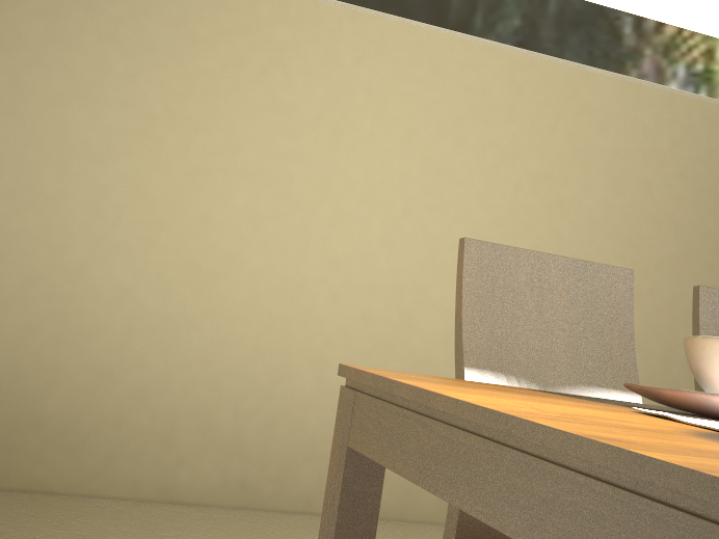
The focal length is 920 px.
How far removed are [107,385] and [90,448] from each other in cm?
25

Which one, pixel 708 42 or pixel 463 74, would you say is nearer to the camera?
pixel 463 74

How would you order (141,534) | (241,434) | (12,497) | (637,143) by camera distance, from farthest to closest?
(637,143), (241,434), (12,497), (141,534)

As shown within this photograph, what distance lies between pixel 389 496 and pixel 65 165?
1.98 meters

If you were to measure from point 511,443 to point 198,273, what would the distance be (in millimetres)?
3110

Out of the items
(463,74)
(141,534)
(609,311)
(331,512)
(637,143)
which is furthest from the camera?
(637,143)

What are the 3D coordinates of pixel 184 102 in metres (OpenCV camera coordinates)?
(-0.73, -0.69, 3.81)

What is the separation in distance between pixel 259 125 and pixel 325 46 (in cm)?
47

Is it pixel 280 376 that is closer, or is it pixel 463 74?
pixel 280 376

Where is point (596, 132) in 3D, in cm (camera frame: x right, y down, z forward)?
(114, -66, 445)

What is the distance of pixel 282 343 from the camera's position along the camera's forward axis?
12.9ft

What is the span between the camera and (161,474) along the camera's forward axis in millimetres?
3767

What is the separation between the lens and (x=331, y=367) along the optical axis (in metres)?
4.01

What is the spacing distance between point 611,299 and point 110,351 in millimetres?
2530

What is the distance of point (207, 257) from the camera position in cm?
383

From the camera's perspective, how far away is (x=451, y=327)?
420 cm

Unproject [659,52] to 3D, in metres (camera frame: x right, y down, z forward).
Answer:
(1.53, -1.11, 4.71)

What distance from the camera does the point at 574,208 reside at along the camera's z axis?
441 cm

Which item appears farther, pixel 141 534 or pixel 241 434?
pixel 241 434

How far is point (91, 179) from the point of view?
3683 millimetres

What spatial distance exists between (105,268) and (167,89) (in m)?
0.78

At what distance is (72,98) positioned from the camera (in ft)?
12.0

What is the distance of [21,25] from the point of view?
3597 millimetres
